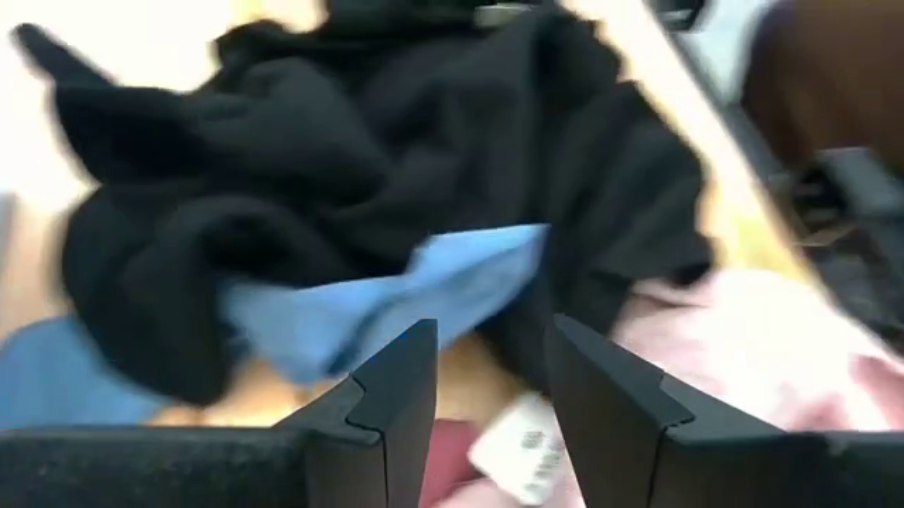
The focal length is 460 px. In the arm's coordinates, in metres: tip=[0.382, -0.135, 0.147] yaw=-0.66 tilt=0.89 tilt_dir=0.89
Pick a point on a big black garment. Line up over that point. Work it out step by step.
Big black garment: pixel (397, 127)
Going straight down, the gripper lands at: (472, 438)
Offset right in the image ≈ -0.038 m
Offset up in the image ≈ 0.134 m
Image right, in the arm's axes = (cos(yaw), sin(yaw)) = (cos(-0.66), sin(-0.66)) = (0.790, -0.613)
Image up, in the arm's axes = (-sin(yaw), cos(yaw)) = (0.613, 0.790)
Move = offset right · image right + offset up · image up = -0.038 · (0.790, -0.613) + 0.134 · (0.613, 0.790) = (0.052, 0.129) m
New position = tip + move = (0.382, -0.135) + (0.052, 0.129) = (0.434, -0.006) m
Length of the move = √(0.052² + 0.129²) = 0.139 m
Lined up before the move (within 0.02 m)? 0.139 ≥ 0.02, so no
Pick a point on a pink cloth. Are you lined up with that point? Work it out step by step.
Pink cloth: pixel (745, 333)
Going straight down, the gripper lands at: (472, 438)
Offset right in the image ≈ 0.127 m
Offset up in the image ≈ 0.039 m
Image right, in the arm's axes = (cos(yaw), sin(yaw)) = (cos(-0.66), sin(-0.66)) = (0.790, -0.613)
Image up, in the arm's axes = (-sin(yaw), cos(yaw)) = (0.613, 0.790)
Move = offset right · image right + offset up · image up = 0.127 · (0.790, -0.613) + 0.039 · (0.613, 0.790) = (0.124, -0.047) m
New position = tip + move = (0.382, -0.135) + (0.124, -0.047) = (0.506, -0.182) m
Length of the move = √(0.124² + (-0.047)²) = 0.133 m
Lined up (within 0.02 m)? 0.133 ≥ 0.02, so no
